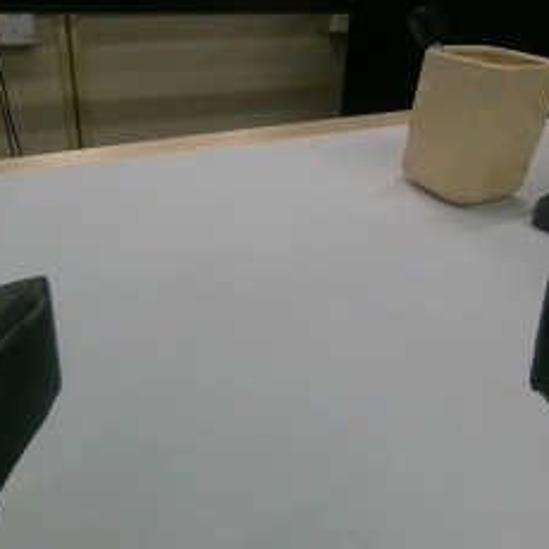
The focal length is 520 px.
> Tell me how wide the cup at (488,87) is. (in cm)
About 9.7 centimeters.
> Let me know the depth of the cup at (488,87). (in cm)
About 36.2 centimeters.
